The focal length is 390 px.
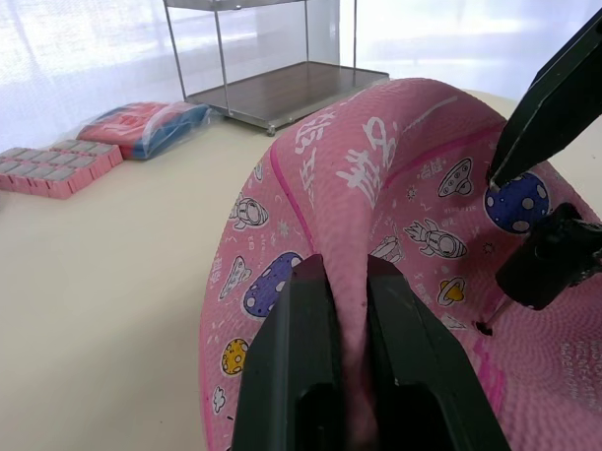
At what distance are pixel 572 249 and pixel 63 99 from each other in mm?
581

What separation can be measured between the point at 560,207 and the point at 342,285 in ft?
0.385

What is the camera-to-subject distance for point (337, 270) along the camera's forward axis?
0.072 m

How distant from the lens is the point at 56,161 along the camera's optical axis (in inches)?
16.79

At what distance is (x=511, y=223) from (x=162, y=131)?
16.06 inches

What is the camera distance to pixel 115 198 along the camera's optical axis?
0.383m

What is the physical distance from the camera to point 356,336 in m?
0.067

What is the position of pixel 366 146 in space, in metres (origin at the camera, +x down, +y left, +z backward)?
(-0.019, -0.015, -0.093)

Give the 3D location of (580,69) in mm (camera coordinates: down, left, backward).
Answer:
(-49, -88, -122)

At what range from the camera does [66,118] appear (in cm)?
52.2

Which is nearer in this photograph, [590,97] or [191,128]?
[590,97]

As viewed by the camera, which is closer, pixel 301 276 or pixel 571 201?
pixel 301 276

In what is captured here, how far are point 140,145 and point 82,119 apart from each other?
16.4 centimetres

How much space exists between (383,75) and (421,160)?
0.584 meters

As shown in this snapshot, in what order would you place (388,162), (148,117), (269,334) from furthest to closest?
(148,117) → (388,162) → (269,334)

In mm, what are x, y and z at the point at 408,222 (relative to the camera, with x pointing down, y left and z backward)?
(-2, -43, -157)

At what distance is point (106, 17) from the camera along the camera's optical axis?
0.514 m

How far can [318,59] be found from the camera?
2.621ft

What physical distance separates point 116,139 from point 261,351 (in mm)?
450

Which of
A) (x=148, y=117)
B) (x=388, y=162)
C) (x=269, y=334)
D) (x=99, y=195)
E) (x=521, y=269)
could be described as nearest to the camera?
(x=269, y=334)

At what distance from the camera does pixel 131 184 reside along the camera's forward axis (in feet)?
1.333

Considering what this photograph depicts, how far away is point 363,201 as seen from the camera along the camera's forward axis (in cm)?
8.0
